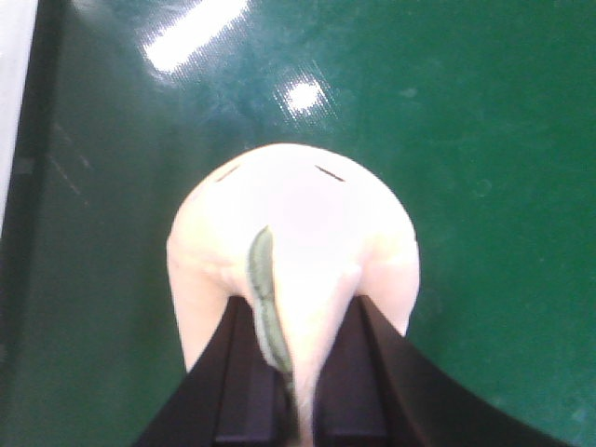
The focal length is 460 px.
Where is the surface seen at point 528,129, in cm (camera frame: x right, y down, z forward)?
(10.4, -3.6, 21.1)

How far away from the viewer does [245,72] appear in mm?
189

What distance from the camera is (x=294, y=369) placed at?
90mm

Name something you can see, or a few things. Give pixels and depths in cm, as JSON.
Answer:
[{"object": "yellow ball", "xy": [298, 224], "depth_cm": 10.5}]

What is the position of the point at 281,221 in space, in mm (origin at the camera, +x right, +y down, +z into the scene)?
(-4, 3, 105)

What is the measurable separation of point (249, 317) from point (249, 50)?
0.129 meters

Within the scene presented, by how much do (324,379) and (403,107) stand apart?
0.148 metres

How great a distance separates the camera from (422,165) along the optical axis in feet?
0.688

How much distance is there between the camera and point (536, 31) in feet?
0.702

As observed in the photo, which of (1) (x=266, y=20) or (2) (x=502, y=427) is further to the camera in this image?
(1) (x=266, y=20)

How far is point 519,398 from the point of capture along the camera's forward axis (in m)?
0.194

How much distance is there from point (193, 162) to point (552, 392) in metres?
0.180

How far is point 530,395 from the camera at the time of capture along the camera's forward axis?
0.195m

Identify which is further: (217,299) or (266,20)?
(266,20)

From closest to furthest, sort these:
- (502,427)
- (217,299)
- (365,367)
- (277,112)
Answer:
(502,427) → (365,367) → (217,299) → (277,112)

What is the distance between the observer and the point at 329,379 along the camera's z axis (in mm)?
87

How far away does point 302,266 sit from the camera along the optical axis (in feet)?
0.328
